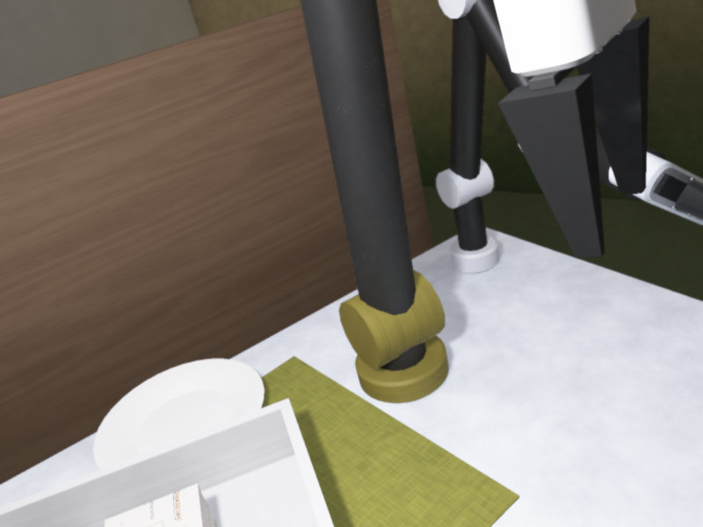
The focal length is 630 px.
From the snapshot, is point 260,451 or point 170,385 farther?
point 170,385

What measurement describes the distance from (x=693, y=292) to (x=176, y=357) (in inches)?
78.29

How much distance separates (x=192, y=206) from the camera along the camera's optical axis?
103.2 cm

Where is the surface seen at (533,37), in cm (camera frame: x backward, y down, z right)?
(-33.1, -11.9, 9.6)

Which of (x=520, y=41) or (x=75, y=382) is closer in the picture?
(x=520, y=41)

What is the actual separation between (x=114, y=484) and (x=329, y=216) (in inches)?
24.92

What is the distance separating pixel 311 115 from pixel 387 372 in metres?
0.514

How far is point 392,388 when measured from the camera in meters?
0.781

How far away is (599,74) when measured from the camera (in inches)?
16.14

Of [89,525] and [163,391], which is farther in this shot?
[163,391]

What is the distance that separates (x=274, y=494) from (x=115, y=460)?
9.00 inches

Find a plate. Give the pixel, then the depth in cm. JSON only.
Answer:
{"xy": [177, 407], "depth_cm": 87.6}

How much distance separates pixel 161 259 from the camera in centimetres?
102.9

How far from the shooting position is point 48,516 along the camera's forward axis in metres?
0.683

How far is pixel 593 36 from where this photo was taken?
0.328m

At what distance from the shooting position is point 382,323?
747mm

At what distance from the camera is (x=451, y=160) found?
95.4 cm

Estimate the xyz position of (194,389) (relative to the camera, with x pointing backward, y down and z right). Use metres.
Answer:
(-0.903, 0.180, -0.224)
